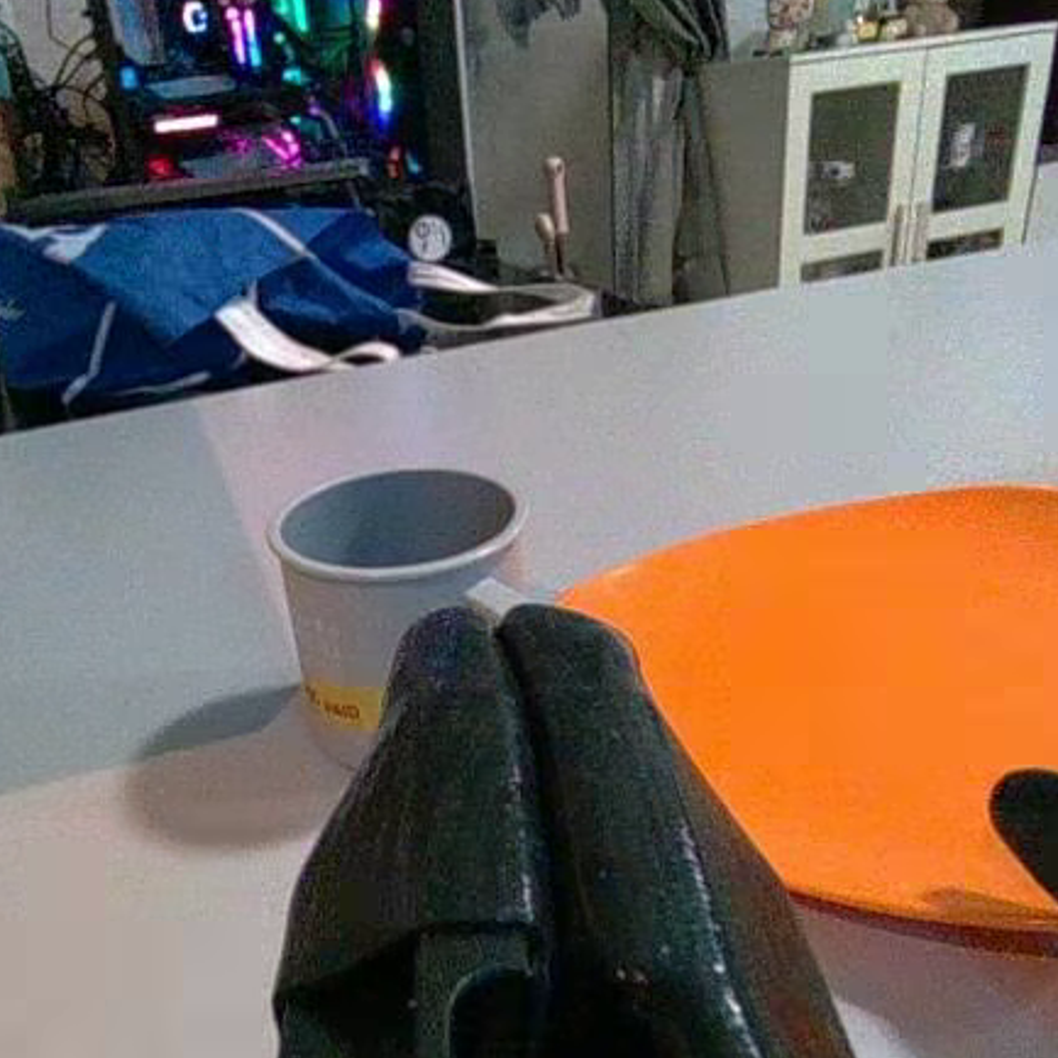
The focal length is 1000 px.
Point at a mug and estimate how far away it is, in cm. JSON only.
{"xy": [382, 604], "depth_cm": 28.2}
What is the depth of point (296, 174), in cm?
99.4
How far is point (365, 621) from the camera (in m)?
0.286
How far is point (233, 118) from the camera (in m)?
1.159
